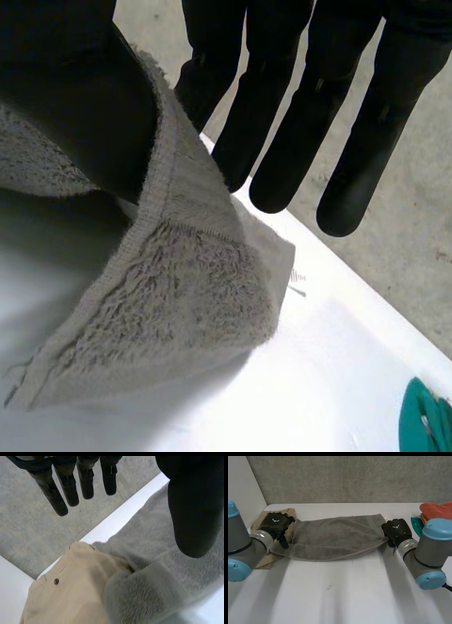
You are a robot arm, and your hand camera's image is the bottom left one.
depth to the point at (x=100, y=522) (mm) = 656
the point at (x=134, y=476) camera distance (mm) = 657
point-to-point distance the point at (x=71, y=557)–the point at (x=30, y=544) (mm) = 304
